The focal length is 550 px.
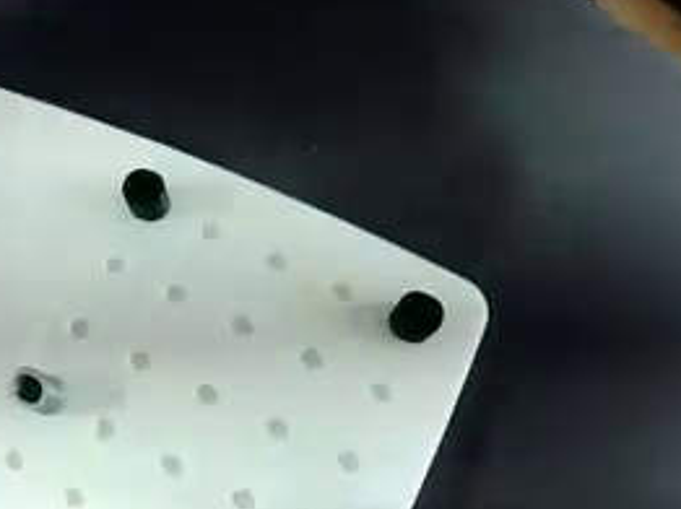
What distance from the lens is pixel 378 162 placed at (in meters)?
0.174

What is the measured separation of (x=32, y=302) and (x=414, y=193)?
11.8cm

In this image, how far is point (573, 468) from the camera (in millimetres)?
145

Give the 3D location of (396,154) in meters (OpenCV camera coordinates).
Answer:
(0.018, -0.033, 0.176)

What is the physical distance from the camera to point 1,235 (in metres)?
0.143

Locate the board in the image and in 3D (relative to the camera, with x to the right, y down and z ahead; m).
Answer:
[180,388], at (-0.041, 0.033, 0.133)

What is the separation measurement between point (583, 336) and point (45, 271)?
0.534 feet

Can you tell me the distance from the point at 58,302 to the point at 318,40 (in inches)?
4.99

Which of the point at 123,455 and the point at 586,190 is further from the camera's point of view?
the point at 586,190

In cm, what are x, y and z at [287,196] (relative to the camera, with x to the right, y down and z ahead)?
(-1.6, -1.8, 16.5)

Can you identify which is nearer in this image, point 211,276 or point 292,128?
point 211,276

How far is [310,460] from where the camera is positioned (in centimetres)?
13.1

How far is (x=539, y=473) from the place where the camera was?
14.3 cm

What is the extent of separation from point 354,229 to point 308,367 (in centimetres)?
4.2

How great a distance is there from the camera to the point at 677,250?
0.182 m

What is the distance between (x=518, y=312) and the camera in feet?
0.528

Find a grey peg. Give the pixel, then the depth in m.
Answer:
(37, 388), 0.120 m

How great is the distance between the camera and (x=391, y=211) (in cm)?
16.8

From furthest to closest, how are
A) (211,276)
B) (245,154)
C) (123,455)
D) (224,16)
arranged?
(224,16)
(245,154)
(211,276)
(123,455)
